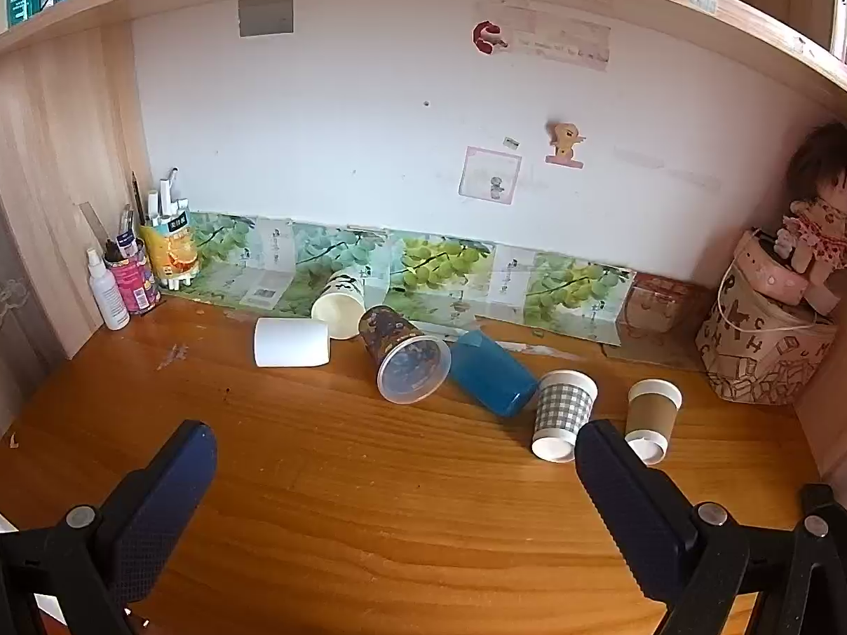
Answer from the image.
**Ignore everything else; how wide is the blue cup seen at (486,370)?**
Something like 6.5 centimeters.

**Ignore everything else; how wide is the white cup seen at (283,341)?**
Something like 6.0 centimeters.

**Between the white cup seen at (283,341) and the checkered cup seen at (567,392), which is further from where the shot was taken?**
the white cup

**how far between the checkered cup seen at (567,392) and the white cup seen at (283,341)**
It comes to 33.6 centimeters.

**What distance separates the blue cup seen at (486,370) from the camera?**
About 48.2 centimeters from the camera.

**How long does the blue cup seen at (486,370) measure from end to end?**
I'd put the blue cup seen at (486,370) at 11.0 centimeters.

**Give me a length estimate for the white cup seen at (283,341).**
I'd say 9.2 centimeters.

